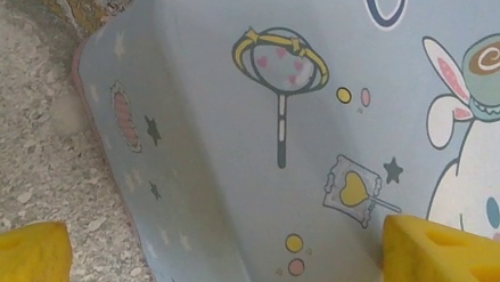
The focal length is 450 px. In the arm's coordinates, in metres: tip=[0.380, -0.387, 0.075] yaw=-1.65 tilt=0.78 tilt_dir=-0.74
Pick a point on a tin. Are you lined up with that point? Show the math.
Tin: at (345, 88)
Going straight down, the gripper lands at: (220, 245)
Gap right in the picture ≈ 0.018 m
Gap up in the picture ≈ 0.031 m
Picture right, in the arm's axes = (cos(yaw), sin(yaw)) = (cos(-1.65), sin(-1.65)) = (-0.079, -0.997)
Picture up, in the arm's axes = (-sin(yaw), cos(yaw)) = (0.997, -0.079)
Move = gap right * picture right + gap up * picture up = 0.018 * (-0.079, -0.997) + 0.031 * (0.997, -0.079) = (0.029, -0.020) m
New position = tip + move = (0.380, -0.387) + (0.029, -0.020) = (0.409, -0.407) m
Length of the move = sqrt(0.029^2 + (-0.020)^2) = 0.035 m
Lined up (within 0.02 m)? 0.035 >= 0.02, so no
